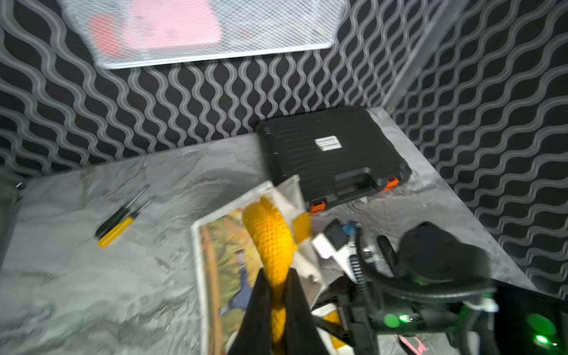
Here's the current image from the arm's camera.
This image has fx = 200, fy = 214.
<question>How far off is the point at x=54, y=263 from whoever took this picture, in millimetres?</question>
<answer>414 millimetres</answer>
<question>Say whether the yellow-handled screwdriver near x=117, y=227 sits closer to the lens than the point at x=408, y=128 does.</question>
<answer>yes</answer>
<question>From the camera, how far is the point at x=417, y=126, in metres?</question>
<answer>0.702 metres</answer>
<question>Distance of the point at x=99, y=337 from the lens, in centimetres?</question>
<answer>36.0 centimetres</answer>
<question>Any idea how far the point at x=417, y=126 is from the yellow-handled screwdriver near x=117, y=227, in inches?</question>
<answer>36.5 inches</answer>
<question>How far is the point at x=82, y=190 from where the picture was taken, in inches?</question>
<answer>19.7 inches</answer>
